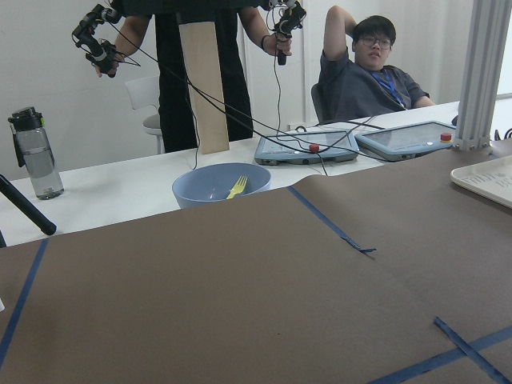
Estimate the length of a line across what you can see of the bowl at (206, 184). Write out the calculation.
Actual size: about 19.6 cm
Edges: (172, 191), (269, 172)
Size in the image = sqrt((269 - 172)^2 + (191 - 172)^2) = 99 px
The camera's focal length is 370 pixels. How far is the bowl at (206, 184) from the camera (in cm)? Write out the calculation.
Depth = focal length * actual size / size in the image = 370 * 19.6 / 99 = 73.3 cm
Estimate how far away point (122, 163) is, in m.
1.196
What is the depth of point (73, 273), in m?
0.475
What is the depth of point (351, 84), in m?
1.653
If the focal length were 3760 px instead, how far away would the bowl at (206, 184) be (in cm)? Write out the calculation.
Depth = focal length * actual size / size in the image = 3760 * 19.6 / 99 = 744.4 cm
